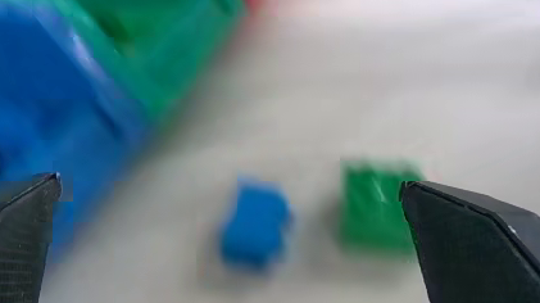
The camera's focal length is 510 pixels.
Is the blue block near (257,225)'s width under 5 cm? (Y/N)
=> Y
